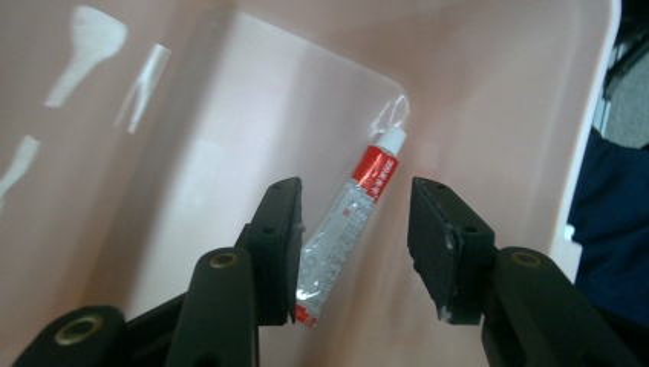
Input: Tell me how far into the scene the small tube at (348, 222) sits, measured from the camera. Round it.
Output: 20 cm
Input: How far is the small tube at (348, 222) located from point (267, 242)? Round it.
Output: 13 cm
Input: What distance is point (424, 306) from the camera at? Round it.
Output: 15 cm
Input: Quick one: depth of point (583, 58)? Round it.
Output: 11 cm
